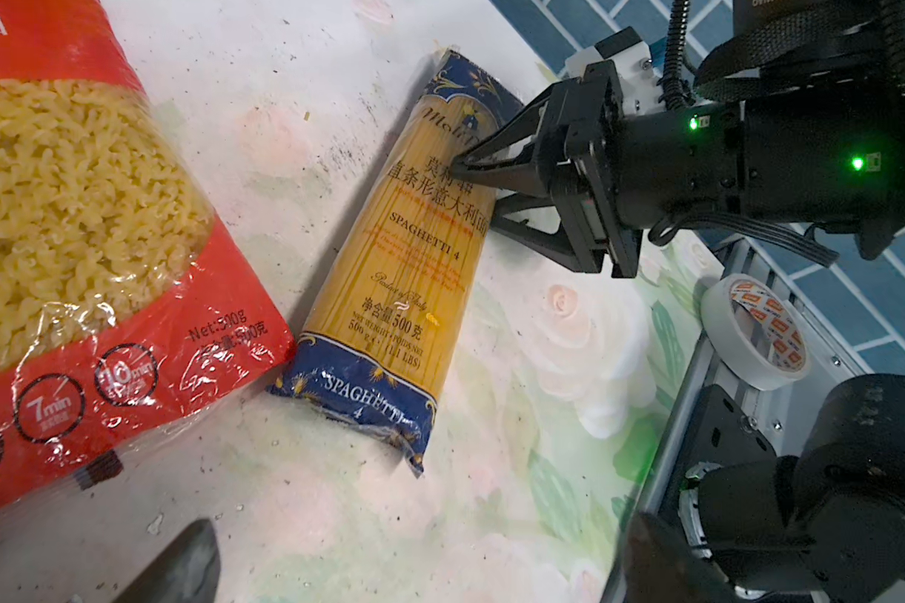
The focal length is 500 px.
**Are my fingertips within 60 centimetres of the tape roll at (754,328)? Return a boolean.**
True

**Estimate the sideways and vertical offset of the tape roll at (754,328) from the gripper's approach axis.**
The gripper should go 290 millimetres to the right and 158 millimetres down.

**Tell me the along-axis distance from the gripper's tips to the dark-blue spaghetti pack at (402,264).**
Something like 172 millimetres.

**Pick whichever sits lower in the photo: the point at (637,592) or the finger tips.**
The point at (637,592) is lower in the photo.

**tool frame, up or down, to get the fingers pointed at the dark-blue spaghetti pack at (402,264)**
Move the gripper down.

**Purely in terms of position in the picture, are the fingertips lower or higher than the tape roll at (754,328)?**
In the picture, the fingertips appear lower than the tape roll at (754,328).

